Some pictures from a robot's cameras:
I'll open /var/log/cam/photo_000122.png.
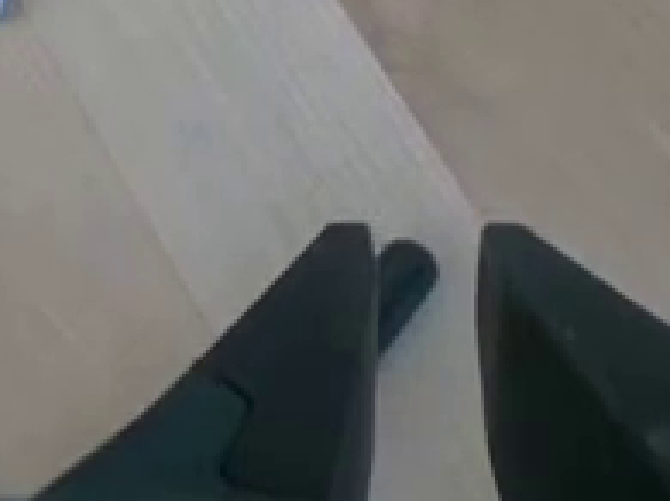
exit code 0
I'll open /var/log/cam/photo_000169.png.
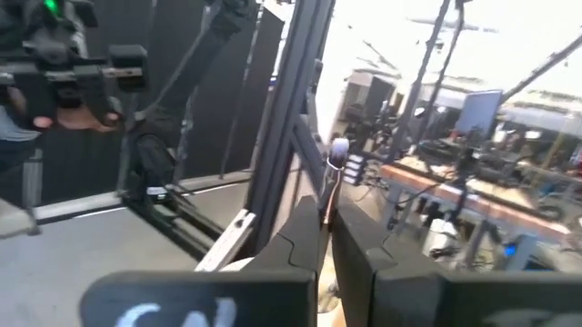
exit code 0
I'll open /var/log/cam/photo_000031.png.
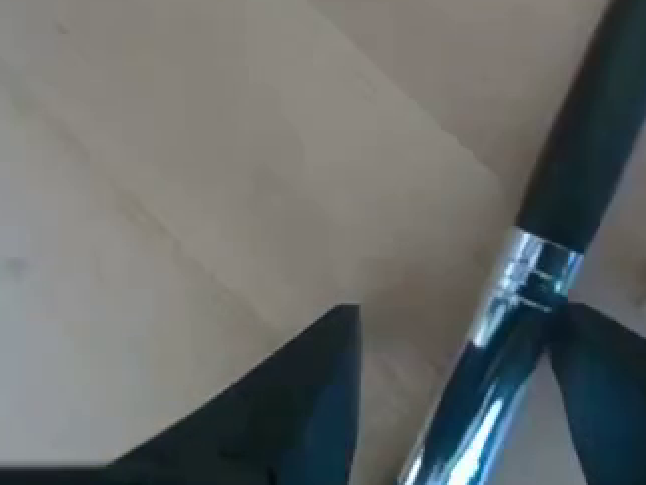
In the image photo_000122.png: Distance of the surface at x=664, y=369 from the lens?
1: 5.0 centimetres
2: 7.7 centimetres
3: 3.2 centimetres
2: 7.7 centimetres
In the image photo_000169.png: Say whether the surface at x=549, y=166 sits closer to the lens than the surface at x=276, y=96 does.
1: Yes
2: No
2: No
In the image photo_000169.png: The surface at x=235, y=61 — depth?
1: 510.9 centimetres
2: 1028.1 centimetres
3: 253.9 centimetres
3: 253.9 centimetres
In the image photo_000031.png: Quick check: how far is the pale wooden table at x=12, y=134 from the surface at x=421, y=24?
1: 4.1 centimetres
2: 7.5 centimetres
2: 7.5 centimetres
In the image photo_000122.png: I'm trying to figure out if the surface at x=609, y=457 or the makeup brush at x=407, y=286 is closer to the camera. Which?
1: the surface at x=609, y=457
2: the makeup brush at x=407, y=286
1: the surface at x=609, y=457
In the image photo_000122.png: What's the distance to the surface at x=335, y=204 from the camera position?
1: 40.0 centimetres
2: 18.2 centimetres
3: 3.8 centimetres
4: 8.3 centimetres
2: 18.2 centimetres
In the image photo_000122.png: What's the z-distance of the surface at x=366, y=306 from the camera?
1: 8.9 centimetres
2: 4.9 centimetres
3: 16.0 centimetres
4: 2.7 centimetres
1: 8.9 centimetres
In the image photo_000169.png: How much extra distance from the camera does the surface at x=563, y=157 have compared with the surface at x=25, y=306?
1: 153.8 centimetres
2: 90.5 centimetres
1: 153.8 centimetres
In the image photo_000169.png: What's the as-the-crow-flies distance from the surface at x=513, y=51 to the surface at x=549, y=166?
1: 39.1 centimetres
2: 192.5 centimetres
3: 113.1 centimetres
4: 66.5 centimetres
3: 113.1 centimetres
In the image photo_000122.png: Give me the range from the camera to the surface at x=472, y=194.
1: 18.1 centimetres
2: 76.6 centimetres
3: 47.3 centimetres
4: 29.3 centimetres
1: 18.1 centimetres
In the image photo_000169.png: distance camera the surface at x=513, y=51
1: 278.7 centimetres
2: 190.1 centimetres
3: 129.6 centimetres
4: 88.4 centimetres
1: 278.7 centimetres
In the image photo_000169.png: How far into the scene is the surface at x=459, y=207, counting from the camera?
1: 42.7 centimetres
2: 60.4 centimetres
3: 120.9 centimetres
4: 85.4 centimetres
3: 120.9 centimetres
